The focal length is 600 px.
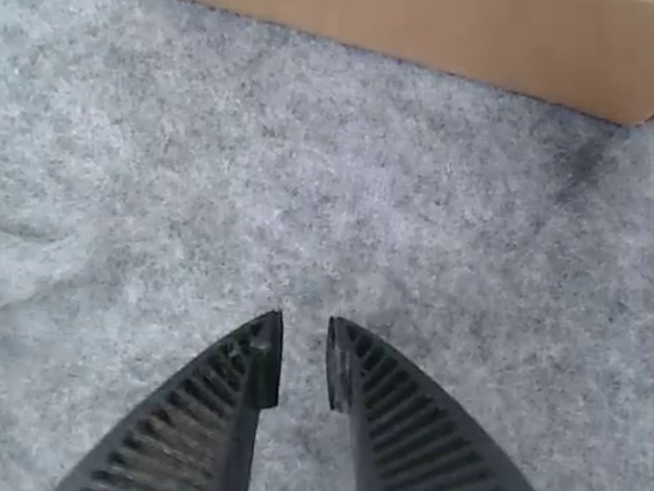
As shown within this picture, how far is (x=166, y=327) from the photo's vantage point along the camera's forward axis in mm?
145

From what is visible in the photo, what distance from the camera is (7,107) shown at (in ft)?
0.497

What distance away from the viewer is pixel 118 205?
0.149m

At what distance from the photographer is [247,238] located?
0.490 feet

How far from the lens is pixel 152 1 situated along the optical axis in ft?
0.517

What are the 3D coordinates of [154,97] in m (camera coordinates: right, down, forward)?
(-0.044, -0.037, 0.154)

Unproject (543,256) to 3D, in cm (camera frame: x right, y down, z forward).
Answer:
(5.6, 0.3, 15.3)

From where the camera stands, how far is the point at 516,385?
0.484ft

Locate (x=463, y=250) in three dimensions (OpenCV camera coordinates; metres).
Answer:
(0.035, 0.001, 0.152)

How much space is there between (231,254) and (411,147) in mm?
54

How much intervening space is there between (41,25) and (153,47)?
28 millimetres

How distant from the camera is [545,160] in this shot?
158 millimetres

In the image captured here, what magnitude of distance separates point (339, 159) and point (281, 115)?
0.019 m

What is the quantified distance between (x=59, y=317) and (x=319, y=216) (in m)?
0.066

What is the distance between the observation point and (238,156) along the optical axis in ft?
0.501

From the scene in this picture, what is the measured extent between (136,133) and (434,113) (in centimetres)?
7.7

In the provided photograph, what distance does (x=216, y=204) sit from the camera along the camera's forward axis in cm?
15.0
